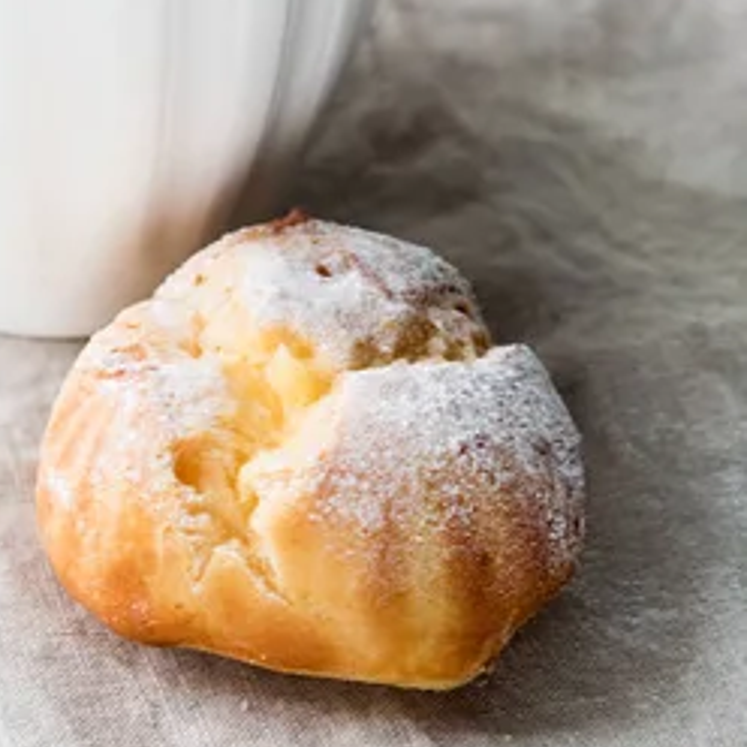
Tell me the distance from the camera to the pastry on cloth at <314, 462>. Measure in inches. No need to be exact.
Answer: 17 inches.
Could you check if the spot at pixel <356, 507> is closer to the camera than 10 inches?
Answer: No.
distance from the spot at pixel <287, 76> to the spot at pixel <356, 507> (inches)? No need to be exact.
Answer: 3 inches.
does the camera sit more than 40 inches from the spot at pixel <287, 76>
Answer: No.
